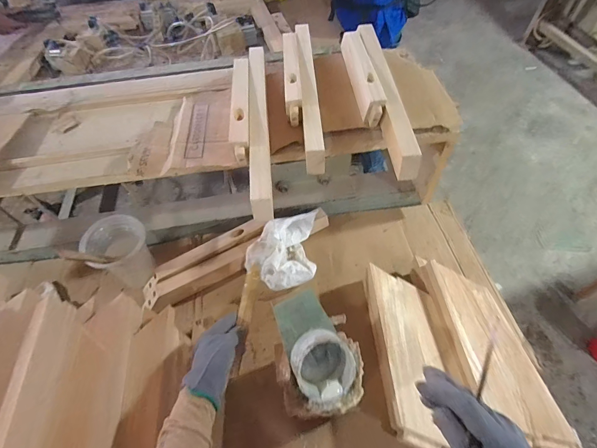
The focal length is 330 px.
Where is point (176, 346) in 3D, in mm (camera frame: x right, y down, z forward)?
(-206, 208, 557)

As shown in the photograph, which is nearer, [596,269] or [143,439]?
[143,439]

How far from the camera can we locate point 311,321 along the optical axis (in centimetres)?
48.4

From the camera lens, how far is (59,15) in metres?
1.324

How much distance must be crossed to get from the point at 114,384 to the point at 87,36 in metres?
1.295

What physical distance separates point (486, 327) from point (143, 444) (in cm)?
56.9

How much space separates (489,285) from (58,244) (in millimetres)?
968

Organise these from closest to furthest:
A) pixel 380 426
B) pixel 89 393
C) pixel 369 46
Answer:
1. pixel 89 393
2. pixel 380 426
3. pixel 369 46

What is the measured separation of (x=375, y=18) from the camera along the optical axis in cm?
116.7

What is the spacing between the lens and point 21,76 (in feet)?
3.640

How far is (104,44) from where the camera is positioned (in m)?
1.242

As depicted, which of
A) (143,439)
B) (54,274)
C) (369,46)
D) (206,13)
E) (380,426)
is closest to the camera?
(143,439)

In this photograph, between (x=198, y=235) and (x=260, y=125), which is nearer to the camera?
(x=260, y=125)

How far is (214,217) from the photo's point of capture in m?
0.797

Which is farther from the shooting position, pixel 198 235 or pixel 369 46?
pixel 198 235

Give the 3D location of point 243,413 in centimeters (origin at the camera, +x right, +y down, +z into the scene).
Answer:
(-9.9, 34.2, 59.2)

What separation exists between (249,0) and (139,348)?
140.8cm

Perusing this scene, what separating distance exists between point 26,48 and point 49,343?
4.361 ft

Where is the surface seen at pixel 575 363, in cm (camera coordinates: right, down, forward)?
(112.0, 56.2, 132.8)

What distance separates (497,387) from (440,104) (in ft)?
1.630

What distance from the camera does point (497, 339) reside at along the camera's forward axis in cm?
56.6

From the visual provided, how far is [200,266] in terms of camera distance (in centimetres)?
70.8

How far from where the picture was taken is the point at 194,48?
48.91 inches
